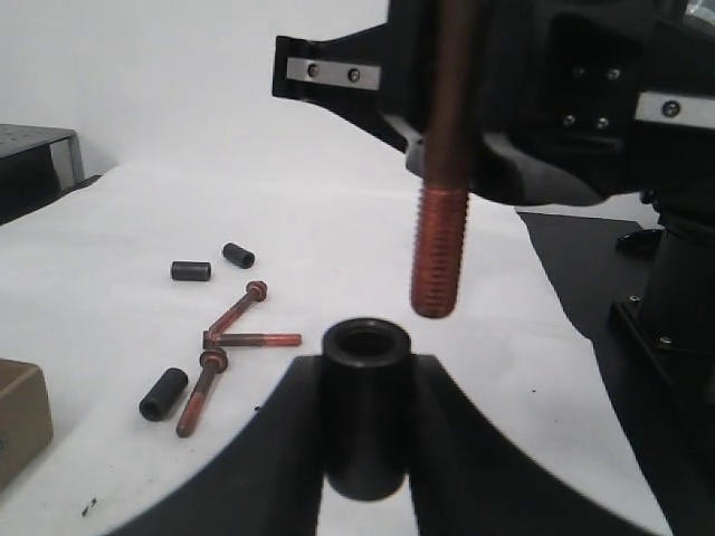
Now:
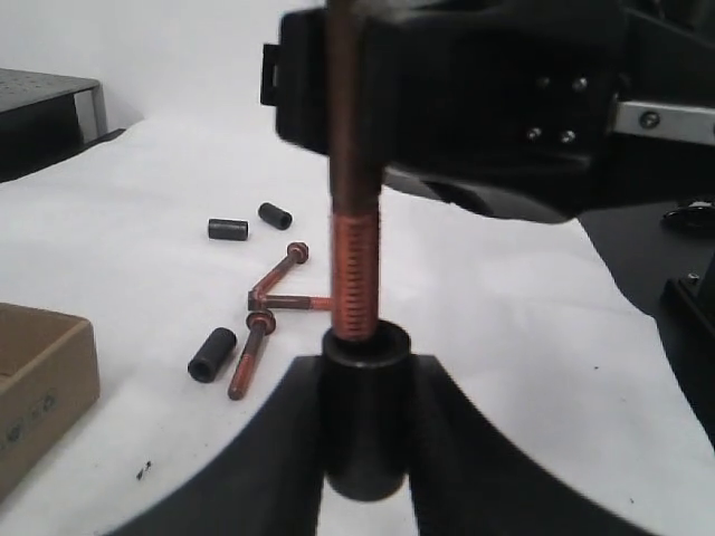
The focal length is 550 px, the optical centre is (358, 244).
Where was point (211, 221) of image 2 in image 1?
[174, 264]
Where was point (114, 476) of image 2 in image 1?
[60, 514]
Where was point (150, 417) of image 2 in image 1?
[99, 457]
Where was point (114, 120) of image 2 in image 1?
[91, 168]
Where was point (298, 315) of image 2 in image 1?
[252, 352]
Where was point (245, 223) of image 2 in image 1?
[207, 264]
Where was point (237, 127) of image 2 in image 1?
[209, 170]
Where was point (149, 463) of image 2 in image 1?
[94, 501]
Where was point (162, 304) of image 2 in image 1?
[120, 347]
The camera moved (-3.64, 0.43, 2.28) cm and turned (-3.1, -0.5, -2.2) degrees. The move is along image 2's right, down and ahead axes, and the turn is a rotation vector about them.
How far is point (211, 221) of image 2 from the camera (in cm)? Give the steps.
Match in image 1: (174, 264)
Lens distortion: small
Without the rotation = (174, 264) rotated by (3.1, 0.5, 2.2) degrees = (179, 227)
Disparity in x = 179 − 211 = -32 px
Pixels from centre = 179 − 358 = -179 px
Depth = (focal length × move right − pixels from centre × move ahead) / disparity = (550 × (-3.64) − (-179) × 2.28) / (-32) = (-2002 − (-408.12)) / (-32) = -1593.88 / (-32) = 49.8 cm
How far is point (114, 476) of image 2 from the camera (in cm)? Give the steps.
Match in image 1: (60, 514)
Lens distortion: small
Without the rotation = (60, 514) rotated by (3.1, 0.5, 2.2) degrees = (64, 466)
Disparity in x = 64 − 114 = -50 px
Pixels from centre = 64 − 358 = -294 px
Depth = (focal length × move right − pixels from centre × move ahead) / disparity = (550 × (-3.64) − (-294) × 2.28) / (-50) = (-2002 − (-670.32)) / (-50) = -1331.68 / (-50) = 26.6 cm
